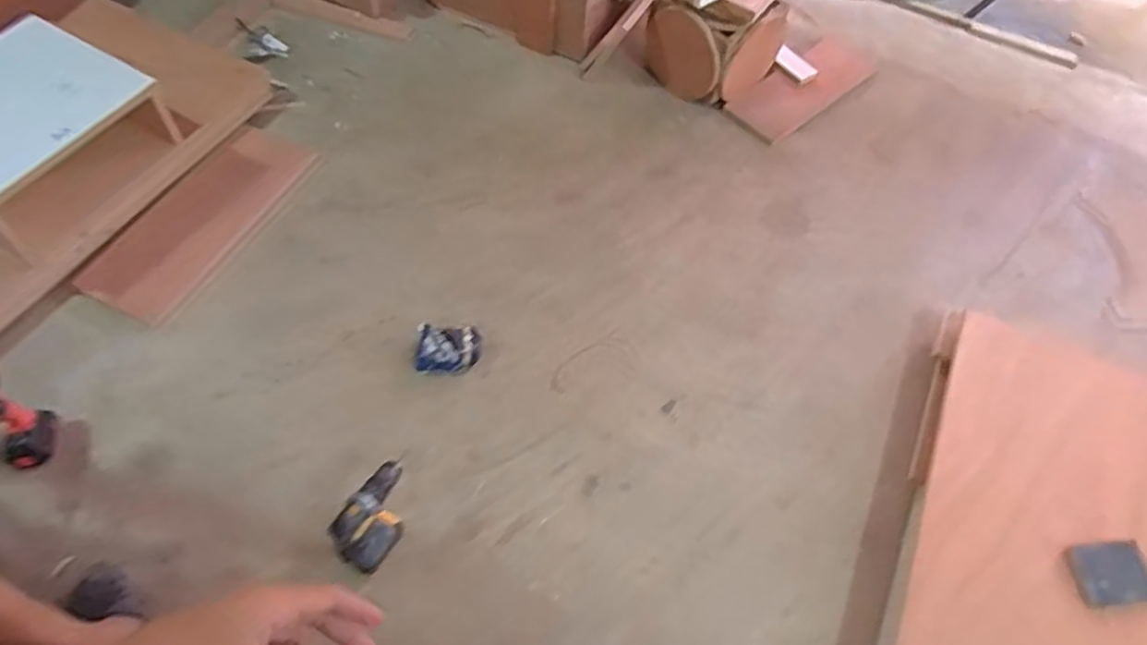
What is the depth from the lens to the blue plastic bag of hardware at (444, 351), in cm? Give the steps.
Edge pixels: (415, 350), (480, 350)
Real size across the line of sight ≈ 14.5 cm
Apparent size = 480 - 415 = 65 px
Focal length ≈ 730 px
Depth = focal length × real size / apparent size = 730 × 14.5 / 65 = 162.8 cm
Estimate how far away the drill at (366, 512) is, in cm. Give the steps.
Edge pixels: (402, 467), (338, 553)
Real size across the line of sight ≈ 20.2 cm
Apparent size = √((402 - 338)² + (553 - 467)²) = 107 px
Depth = focal length × real size / apparent size = 730 × 20.2 / 107 = 137.8 cm
